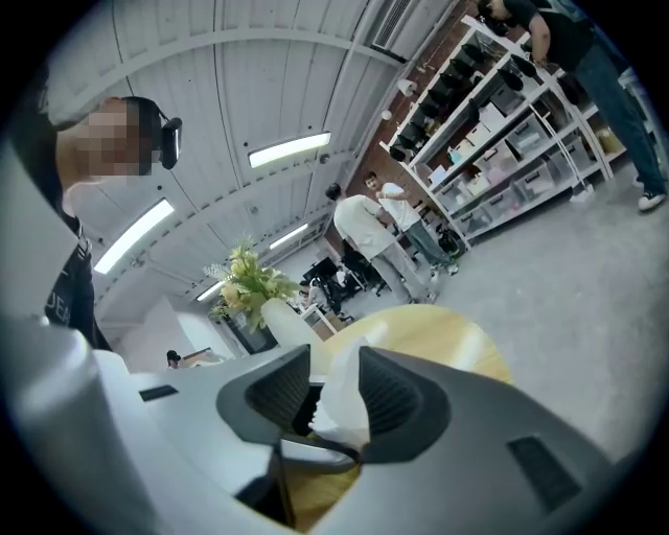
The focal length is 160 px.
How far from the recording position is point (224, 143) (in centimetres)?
133.2

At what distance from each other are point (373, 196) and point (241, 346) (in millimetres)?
5588

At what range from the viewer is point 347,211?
1670 mm

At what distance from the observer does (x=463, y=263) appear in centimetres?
172.2

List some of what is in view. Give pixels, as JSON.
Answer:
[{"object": "white lid", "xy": [340, 397]}]

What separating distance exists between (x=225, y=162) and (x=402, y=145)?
238.5 cm

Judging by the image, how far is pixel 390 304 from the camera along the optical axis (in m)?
2.483

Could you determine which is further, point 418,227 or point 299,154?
point 299,154

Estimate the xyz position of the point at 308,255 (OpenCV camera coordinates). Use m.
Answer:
(-0.994, -0.445, 5.272)

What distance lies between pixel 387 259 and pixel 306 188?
280.2 cm

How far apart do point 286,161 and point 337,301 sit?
275.3 centimetres

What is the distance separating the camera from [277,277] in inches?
12.07

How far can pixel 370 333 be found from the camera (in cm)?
39.0

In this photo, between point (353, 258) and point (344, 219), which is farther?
point (353, 258)

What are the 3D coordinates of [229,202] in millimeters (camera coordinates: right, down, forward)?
(-1708, -1046, 2069)

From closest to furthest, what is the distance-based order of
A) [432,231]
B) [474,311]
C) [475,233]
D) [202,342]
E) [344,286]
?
[474,311]
[475,233]
[432,231]
[202,342]
[344,286]

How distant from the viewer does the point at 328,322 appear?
2.312m

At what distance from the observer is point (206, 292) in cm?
298.2
